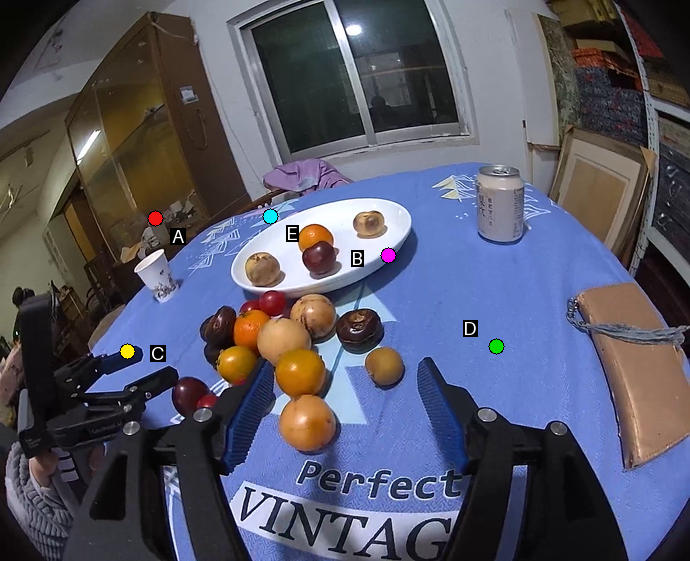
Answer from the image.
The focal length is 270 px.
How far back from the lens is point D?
7.3 inches.
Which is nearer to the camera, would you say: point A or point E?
Point E.
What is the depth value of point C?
8.2 inches.
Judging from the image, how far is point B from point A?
55.9 inches.
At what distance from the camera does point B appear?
10.9 inches.
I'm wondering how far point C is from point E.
18.4 inches.
